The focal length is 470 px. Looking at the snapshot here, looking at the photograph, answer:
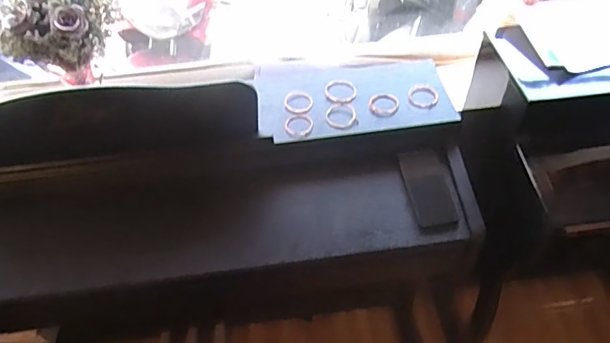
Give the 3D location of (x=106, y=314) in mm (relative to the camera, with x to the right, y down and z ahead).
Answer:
(-670, 484, 1579)

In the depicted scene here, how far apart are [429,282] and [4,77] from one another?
1.502m

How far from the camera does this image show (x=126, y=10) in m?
2.295

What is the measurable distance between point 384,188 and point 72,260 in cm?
72.0

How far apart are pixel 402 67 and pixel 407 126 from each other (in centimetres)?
20.0

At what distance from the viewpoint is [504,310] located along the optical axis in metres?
1.647

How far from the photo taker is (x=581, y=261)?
1.675 meters

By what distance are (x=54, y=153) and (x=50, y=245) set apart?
0.736ft

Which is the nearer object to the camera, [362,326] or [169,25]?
[362,326]

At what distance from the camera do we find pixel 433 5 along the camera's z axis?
1.951 meters

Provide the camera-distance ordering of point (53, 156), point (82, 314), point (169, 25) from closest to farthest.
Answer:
1. point (53, 156)
2. point (82, 314)
3. point (169, 25)

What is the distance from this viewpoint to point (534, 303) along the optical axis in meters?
1.646

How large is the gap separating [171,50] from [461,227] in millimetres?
2081

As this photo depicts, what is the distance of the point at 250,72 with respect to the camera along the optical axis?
130.9 centimetres

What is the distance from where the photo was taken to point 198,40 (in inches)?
97.29

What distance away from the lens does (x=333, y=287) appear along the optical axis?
163.6 centimetres

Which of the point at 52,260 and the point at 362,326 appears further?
the point at 362,326

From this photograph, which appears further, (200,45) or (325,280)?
(200,45)

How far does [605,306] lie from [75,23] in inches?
74.09

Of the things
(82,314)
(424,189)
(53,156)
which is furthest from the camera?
(82,314)

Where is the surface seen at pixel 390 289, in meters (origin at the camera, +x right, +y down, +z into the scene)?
(0.293, 0.404, 1.605)

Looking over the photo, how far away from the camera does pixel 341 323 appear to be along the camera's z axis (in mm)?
1614

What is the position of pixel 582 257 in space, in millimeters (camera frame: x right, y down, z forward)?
(993, 308, 1676)
